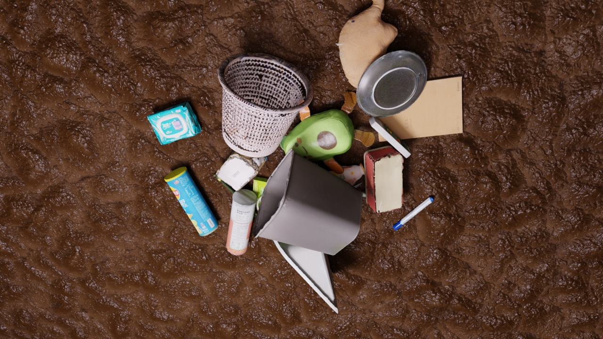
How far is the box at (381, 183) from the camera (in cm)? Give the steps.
Edge pixels: (382, 146), (387, 211)
True size parallel to the image plane ≈ 17.2 cm
Size in pixels = √((387 - 382)² + (211 - 146)²) = 65 px
Focal length ≈ 430 px
Depth = focal length × true size / size in pixels = 430 × 17.2 / 65 = 113.8 cm
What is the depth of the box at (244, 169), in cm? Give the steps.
Edge pixels: (258, 157), (231, 191)
True size parallel to the image plane ≈ 12.0 cm
Size in pixels = √((258 - 231)² + (191 - 157)²) = 43 px
Depth = focal length × true size / size in pixels = 430 × 12.0 / 43 = 120.0 cm
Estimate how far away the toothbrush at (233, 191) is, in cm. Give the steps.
Edge pixels: (215, 173), (257, 213)
True size parallel to the image plane ≈ 17.5 cm
Size in pixels = √((257 - 215)² + (213 - 173)²) = 58 px
Depth = focal length × true size / size in pixels = 430 × 17.5 / 58 = 129.7 cm
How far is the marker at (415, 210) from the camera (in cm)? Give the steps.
Edge pixels: (393, 228), (433, 197)
True size parallel to the image plane ≈ 14.6 cm
Size in pixels = √((433 - 393)² + (228 - 197)²) = 51 px
Depth = focal length × true size / size in pixels = 430 × 14.6 / 51 = 123.1 cm
